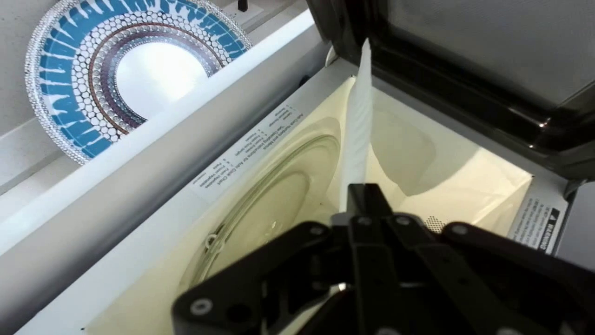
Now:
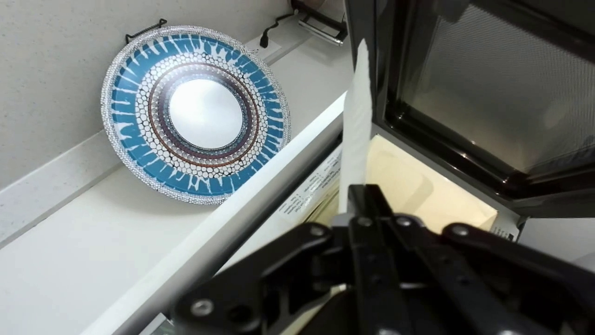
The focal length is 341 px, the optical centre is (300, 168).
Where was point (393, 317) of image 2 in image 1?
on the gripper
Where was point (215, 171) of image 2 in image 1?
hidden
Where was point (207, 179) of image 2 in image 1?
hidden
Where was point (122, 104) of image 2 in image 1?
[55, 72]
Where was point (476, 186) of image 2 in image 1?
[498, 139]
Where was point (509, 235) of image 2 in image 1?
[553, 210]
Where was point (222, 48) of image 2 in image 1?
[183, 6]
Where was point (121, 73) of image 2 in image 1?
[52, 36]
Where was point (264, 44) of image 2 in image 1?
[243, 8]
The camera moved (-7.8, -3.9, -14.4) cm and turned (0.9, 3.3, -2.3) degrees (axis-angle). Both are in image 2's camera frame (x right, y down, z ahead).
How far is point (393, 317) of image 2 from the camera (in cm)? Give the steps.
Same point in image 1: it moves with the camera, so can't triangulate
Depth ≈ 7.4 cm
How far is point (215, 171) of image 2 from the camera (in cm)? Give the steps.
Same point in image 1: hidden, so can't triangulate
Depth ≈ 76.5 cm
